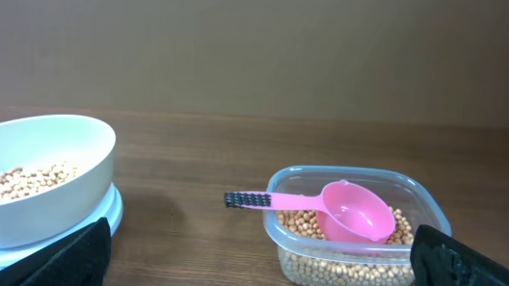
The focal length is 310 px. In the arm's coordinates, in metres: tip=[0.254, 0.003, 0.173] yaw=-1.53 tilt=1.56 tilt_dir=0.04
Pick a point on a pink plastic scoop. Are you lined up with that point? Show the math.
Pink plastic scoop: pixel (356, 220)
Spot straight below the gripper: below the picture
Gap right in the picture: about 0.101 m
Gap up in the picture: about 0.180 m
Picture right, in the arm's axes = (cos(yaw), sin(yaw)) = (cos(-1.53), sin(-1.53)) = (0.041, -0.999)
Picture up, in the arm's axes = (-sin(yaw), cos(yaw)) = (0.999, 0.041)
Move = gap right * picture right + gap up * picture up = 0.101 * (0.041, -0.999) + 0.180 * (0.999, 0.041) = (0.184, -0.094) m
Target = tip + move = (0.254, 0.003) + (0.184, -0.094) = (0.438, -0.091) m
Distance to move = sqrt(0.184^2 + (-0.094)^2) = 0.207 m
Lined up (within 0.02 m)? 0.207 >= 0.02, so no
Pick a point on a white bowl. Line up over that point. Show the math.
White bowl: pixel (35, 141)
Spot straight below the gripper: below the picture
Gap right in the picture: about -0.265 m
Gap up in the picture: about 0.246 m
Picture right, in the arm's axes = (cos(yaw), sin(yaw)) = (cos(-1.53), sin(-1.53)) = (0.041, -0.999)
Picture up, in the arm's axes = (-sin(yaw), cos(yaw)) = (0.999, 0.041)
Move = gap right * picture right + gap up * picture up = -0.265 * (0.041, -0.999) + 0.246 * (0.999, 0.041) = (0.235, 0.275) m
Target = tip + move = (0.254, 0.003) + (0.235, 0.275) = (0.489, 0.278) m
Distance to move = sqrt(0.235^2 + 0.275^2) = 0.362 m
Lined up already (within 0.02 m)? 0.362 >= 0.02, so no
